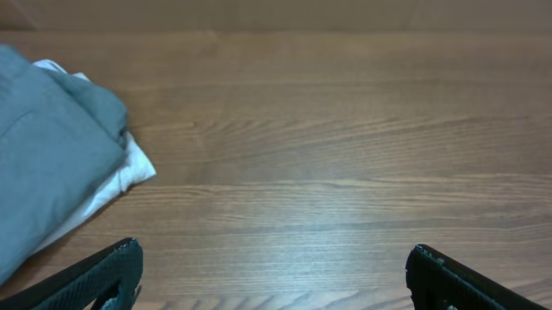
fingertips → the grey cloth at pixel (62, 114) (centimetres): 41.6
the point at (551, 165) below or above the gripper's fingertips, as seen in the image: above
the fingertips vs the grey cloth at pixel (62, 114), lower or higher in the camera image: lower
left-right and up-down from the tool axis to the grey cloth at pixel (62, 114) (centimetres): 29.3 to the left, 4.4 down
